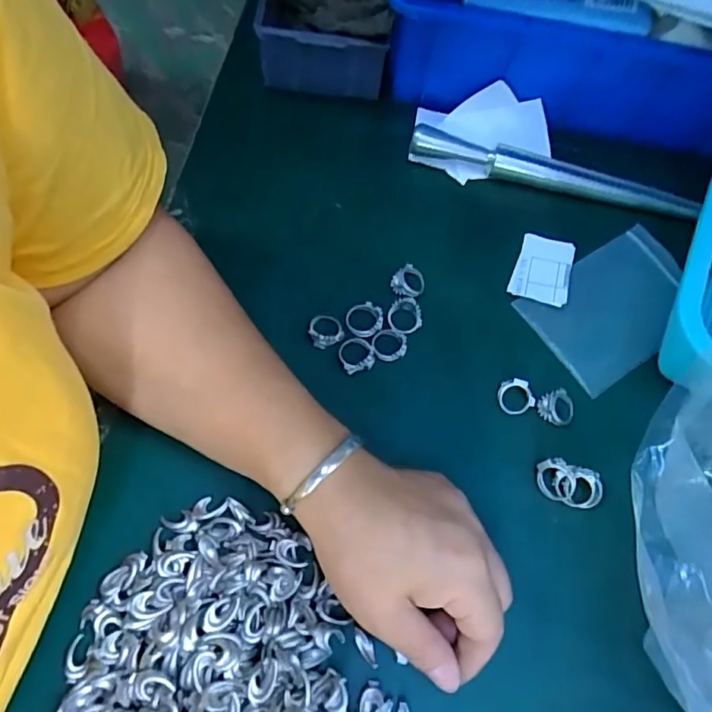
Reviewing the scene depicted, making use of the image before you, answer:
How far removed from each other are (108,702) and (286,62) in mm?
421

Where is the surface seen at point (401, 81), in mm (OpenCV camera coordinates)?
(34, -204, 402)

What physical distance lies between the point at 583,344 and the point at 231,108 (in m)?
0.320

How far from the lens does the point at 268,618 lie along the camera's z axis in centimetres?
27.3

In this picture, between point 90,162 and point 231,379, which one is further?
point 231,379

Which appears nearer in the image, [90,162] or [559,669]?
[90,162]

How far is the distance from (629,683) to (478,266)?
25.6 cm

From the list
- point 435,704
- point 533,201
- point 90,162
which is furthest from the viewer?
point 533,201

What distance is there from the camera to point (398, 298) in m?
0.351

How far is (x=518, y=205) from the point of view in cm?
40.3

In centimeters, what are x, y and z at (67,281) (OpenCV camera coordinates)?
(-13.6, -3.5, 25.5)

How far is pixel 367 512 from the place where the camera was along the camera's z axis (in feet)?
0.798

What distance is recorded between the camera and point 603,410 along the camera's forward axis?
1.085 feet

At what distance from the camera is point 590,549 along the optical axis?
30.2 centimetres

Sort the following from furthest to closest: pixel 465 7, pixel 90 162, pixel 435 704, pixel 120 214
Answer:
pixel 465 7 > pixel 435 704 > pixel 120 214 > pixel 90 162

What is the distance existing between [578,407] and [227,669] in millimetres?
241

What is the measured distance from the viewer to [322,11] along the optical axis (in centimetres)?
41.7

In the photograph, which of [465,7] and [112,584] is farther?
[465,7]

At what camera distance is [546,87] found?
1.250 ft

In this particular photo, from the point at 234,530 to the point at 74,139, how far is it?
7.89 inches

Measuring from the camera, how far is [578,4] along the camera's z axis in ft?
1.093

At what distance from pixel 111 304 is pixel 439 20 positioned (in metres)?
0.279

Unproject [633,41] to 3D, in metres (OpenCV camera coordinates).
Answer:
(0.175, -0.199, 0.342)
